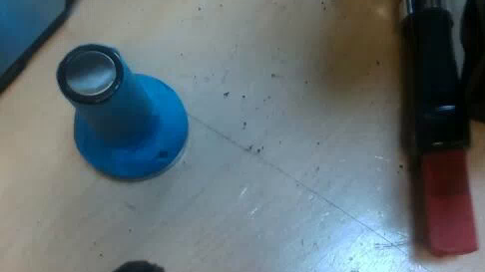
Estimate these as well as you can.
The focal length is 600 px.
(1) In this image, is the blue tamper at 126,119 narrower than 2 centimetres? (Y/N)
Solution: N.
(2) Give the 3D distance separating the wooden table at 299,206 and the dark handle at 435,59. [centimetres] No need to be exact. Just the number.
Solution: 9
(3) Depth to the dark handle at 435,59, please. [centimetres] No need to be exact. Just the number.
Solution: 28
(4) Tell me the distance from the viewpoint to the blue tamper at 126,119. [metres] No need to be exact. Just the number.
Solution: 0.24
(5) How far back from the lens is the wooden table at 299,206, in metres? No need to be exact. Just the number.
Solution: 0.29
